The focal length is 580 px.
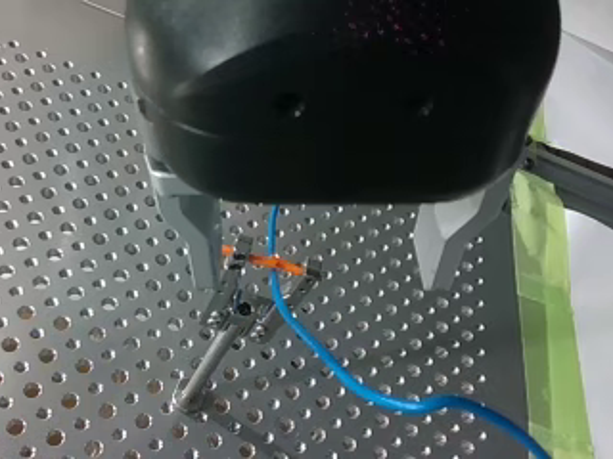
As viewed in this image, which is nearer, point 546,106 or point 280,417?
point 280,417

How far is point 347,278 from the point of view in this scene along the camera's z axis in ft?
1.344

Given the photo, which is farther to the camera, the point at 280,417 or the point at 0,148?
the point at 0,148

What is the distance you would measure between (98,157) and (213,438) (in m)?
0.201

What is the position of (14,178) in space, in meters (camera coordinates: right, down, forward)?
(-0.184, -0.032, 0.361)

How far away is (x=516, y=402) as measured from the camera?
40.5 centimetres

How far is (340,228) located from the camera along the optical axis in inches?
16.96

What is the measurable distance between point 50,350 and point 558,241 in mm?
404

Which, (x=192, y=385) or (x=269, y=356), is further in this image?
(x=269, y=356)

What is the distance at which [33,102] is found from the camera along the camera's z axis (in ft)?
1.289

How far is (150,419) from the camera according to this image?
314mm

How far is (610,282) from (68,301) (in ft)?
1.410

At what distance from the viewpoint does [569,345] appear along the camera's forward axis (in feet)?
1.478

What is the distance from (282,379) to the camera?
1.154ft

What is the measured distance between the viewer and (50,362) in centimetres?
31.3

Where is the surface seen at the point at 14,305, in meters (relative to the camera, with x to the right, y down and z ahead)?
(-0.163, 0.042, 0.318)

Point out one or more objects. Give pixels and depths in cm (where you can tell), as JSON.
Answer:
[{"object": "blue cable", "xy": [326, 360]}, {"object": "green tape", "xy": [546, 316], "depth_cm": 45.8}, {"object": "orange-tabbed fork clip", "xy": [261, 278], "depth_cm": 38.5}]

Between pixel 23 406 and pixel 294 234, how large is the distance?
0.664 feet
